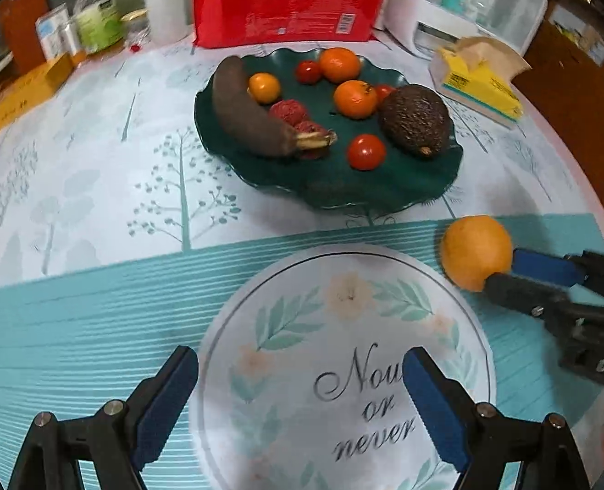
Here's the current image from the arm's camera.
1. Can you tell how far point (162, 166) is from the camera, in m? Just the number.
0.204
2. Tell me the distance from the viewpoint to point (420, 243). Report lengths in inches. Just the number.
7.7
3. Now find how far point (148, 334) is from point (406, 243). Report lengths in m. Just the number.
0.182
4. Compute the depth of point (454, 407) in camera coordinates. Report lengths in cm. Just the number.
6.6
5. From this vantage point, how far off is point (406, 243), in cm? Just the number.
19.3
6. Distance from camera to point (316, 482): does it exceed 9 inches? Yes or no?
No.
